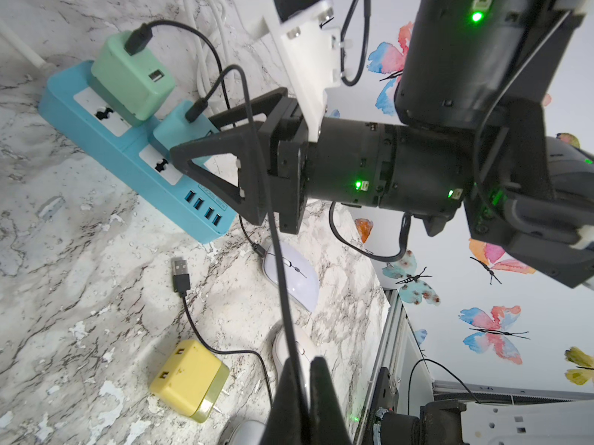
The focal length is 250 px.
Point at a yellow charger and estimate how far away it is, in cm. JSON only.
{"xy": [189, 383], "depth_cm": 19.2}
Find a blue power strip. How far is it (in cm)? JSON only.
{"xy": [129, 150], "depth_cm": 19.6}
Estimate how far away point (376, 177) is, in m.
0.153
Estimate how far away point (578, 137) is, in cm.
40.3
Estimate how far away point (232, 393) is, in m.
0.245
